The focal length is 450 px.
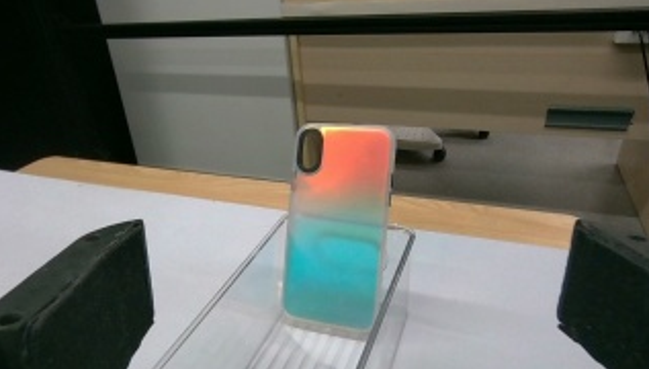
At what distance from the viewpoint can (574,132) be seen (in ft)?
4.276

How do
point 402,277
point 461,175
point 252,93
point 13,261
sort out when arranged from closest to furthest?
point 402,277
point 13,261
point 252,93
point 461,175

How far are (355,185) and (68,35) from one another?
58.16 inches

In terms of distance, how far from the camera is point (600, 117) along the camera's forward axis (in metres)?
1.260

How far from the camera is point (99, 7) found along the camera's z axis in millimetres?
1570

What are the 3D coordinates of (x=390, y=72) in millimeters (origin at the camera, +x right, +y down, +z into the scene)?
(204, -347, 1416)

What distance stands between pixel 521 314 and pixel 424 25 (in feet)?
2.727

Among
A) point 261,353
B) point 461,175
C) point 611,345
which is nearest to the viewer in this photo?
point 611,345

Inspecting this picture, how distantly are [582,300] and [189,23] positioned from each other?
130.2 centimetres

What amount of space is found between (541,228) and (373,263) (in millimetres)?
238

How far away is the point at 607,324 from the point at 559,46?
4.369 ft

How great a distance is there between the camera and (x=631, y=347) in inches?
3.04

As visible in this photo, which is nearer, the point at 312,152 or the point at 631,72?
the point at 312,152

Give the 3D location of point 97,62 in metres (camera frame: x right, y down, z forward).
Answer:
(-0.784, -0.419, 1.532)

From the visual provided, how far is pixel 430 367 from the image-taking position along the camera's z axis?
0.289 m

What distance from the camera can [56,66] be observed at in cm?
143.6

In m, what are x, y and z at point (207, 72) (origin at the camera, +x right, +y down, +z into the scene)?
(-0.419, -0.398, 1.606)

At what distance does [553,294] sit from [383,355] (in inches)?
6.67

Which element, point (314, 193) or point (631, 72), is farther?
point (631, 72)

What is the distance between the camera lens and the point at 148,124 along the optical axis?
1816mm

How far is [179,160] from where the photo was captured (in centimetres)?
186.0

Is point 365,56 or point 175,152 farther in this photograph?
point 175,152

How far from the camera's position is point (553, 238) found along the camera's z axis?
0.441 m
